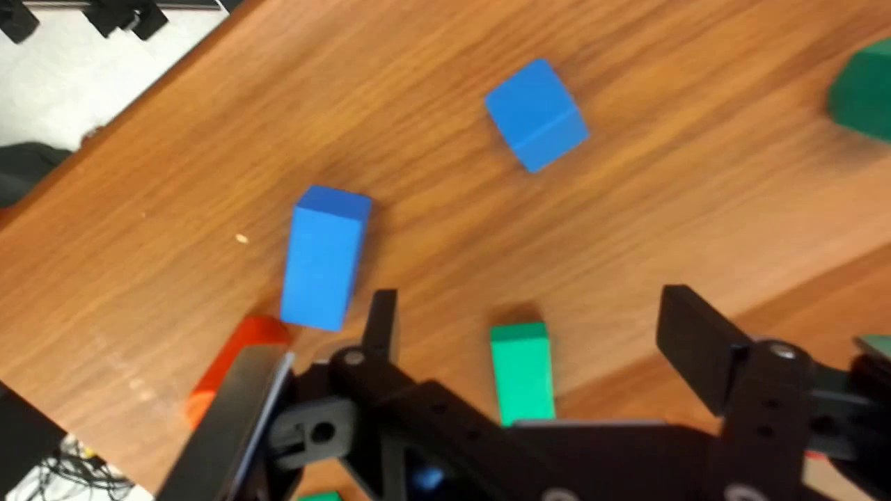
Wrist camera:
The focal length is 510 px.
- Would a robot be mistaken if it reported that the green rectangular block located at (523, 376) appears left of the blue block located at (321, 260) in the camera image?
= yes
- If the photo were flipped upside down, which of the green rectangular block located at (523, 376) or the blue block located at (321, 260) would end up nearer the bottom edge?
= the blue block
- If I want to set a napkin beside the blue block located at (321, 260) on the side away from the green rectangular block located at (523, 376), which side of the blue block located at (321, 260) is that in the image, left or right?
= left
